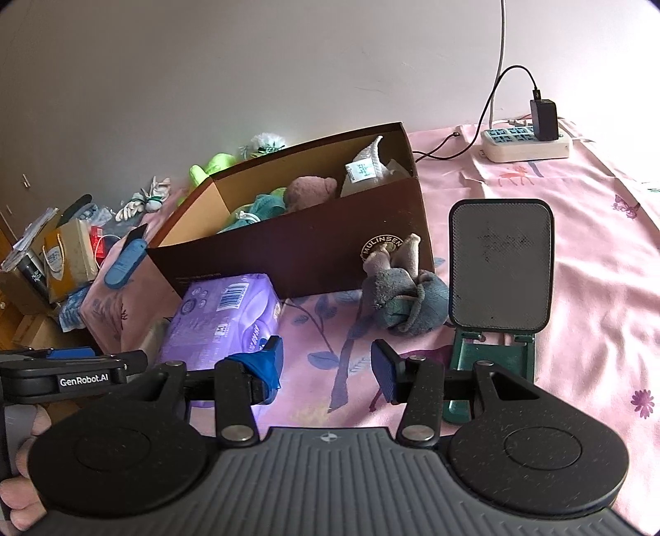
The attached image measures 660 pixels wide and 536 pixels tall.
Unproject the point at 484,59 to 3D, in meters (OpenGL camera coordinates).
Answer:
(0.329, 0.447, -0.484)

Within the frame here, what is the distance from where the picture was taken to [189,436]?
0.052 m

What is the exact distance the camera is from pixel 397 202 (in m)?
0.246

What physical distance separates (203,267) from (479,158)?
17.83 inches

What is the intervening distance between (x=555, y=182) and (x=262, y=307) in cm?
42.2

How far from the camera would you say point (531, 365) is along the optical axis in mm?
185

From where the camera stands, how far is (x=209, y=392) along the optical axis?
0.085 metres

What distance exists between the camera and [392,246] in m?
0.273

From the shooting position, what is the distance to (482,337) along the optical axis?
22.6cm

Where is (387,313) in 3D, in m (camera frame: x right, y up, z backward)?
(0.046, -0.036, -0.244)

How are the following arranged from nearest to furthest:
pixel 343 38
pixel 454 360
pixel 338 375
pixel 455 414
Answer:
1. pixel 455 414
2. pixel 454 360
3. pixel 338 375
4. pixel 343 38

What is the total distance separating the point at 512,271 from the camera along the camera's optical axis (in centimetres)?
16.3

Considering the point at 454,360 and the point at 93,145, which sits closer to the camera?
the point at 454,360

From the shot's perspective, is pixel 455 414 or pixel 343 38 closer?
pixel 455 414

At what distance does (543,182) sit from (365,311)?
0.324 m

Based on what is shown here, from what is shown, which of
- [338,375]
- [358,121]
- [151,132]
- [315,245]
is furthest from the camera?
[151,132]

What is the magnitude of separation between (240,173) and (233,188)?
0.031 metres

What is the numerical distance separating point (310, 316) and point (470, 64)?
609mm

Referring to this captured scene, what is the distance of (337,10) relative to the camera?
476 mm

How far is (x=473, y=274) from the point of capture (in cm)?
17.6

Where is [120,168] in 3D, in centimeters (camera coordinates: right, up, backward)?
(-71.4, 34.2, -83.2)

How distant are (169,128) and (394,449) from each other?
3.033 feet
